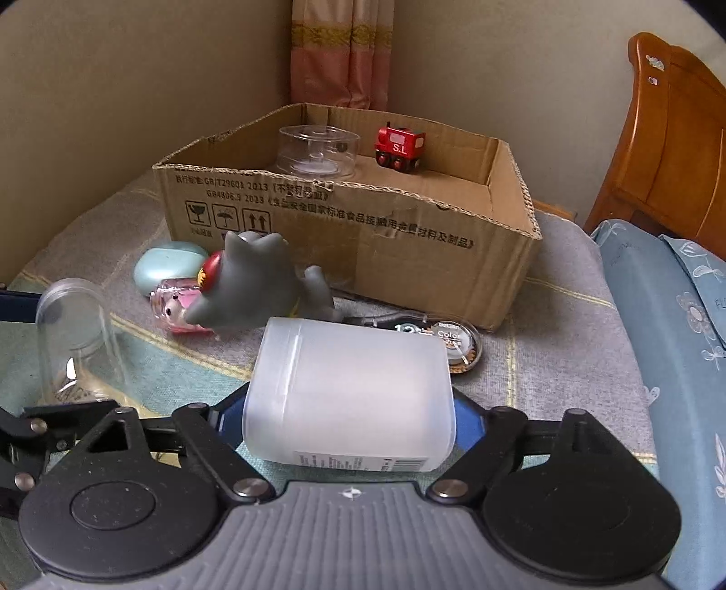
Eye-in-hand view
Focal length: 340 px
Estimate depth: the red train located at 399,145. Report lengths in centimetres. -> Roughly 32.9cm.
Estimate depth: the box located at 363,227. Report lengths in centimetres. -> Roughly 17.8cm.
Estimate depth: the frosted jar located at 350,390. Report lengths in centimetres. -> Roughly 12.1cm.
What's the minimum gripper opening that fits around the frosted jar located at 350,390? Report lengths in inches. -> roughly 2.9in
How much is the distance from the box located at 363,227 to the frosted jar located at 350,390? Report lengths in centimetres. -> approx 9.4cm
